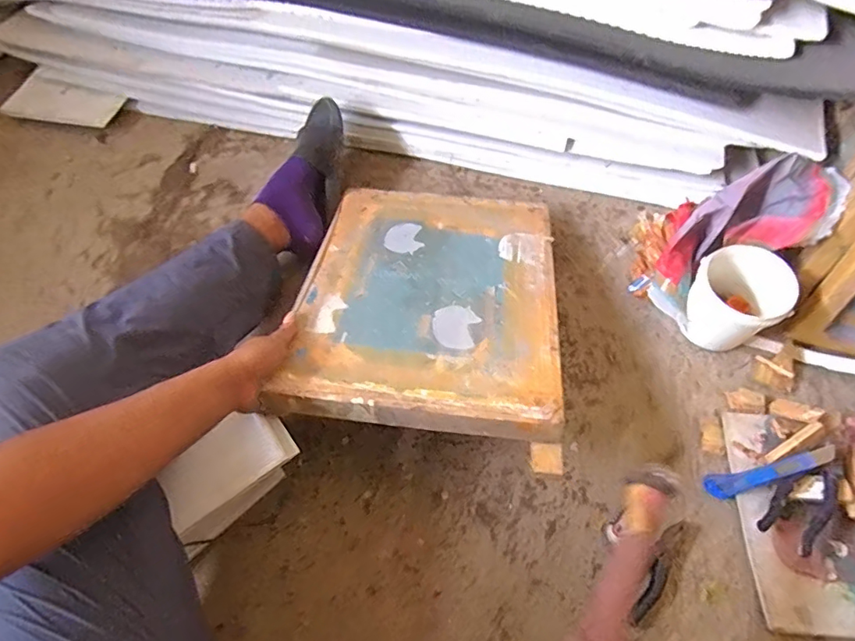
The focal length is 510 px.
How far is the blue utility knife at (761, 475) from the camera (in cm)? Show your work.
Edge pixels: (704, 490), (835, 457)
True size across the view ≈ 18.3 cm
Apparent size = sqrt((835 - 704)^2 + (490 - 457)^2) = 135 px
Distance = focal length * true size / apparent size = 510 * 18.3 / 135 = 69.1 cm
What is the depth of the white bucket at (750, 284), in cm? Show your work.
Edge pixels: (686, 296), (800, 296)
True size across the view ≈ 16.5 cm
Apparent size = 800 - 686 = 114 px
Distance = focal length * true size / apparent size = 510 * 16.5 / 114 = 73.8 cm
